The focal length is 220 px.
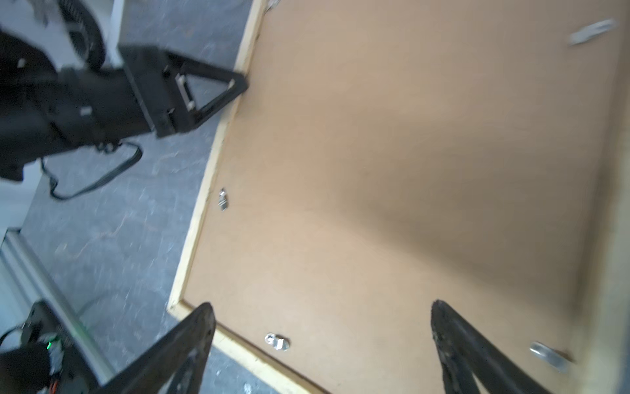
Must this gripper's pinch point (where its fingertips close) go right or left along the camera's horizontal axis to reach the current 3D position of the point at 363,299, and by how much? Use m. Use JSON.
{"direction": "right", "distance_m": 0.036}

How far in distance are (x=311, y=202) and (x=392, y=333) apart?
0.12 m

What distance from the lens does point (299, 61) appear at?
242mm

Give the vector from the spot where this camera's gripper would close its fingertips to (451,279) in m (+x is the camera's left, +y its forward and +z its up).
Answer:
(-0.097, 0.073, -0.014)

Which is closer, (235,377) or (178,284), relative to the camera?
(235,377)

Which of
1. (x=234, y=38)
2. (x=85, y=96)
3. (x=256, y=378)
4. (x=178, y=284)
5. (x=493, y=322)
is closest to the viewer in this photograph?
(x=493, y=322)

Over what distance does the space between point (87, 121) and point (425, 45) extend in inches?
11.37

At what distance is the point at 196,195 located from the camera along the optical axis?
0.912 feet

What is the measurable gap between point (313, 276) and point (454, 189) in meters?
0.14

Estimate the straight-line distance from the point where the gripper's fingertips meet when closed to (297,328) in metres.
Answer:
0.13

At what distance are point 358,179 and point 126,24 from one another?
512mm

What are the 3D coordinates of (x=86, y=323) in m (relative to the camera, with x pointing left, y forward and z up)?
(0.345, 0.324, -0.184)

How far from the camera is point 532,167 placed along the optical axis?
158mm

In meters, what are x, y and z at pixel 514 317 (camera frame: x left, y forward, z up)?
(-0.130, 0.151, -0.082)

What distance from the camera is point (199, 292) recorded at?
9.95 inches

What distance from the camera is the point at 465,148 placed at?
175 mm

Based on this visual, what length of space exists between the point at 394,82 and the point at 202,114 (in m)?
0.18

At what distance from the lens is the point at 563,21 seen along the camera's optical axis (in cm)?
16.3

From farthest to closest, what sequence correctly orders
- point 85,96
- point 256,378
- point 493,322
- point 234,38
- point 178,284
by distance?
1. point 234,38
2. point 178,284
3. point 256,378
4. point 85,96
5. point 493,322

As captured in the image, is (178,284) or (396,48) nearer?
(396,48)

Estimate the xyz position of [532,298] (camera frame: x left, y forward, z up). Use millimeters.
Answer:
(-141, 149, -69)

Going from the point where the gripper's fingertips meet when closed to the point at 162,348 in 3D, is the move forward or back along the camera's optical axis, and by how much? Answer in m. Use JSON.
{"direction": "back", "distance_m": 0.023}

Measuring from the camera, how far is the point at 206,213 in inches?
10.40

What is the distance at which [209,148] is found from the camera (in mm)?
281

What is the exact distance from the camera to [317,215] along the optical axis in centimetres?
21.2

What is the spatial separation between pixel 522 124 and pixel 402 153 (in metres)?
0.09

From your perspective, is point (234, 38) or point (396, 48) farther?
point (234, 38)
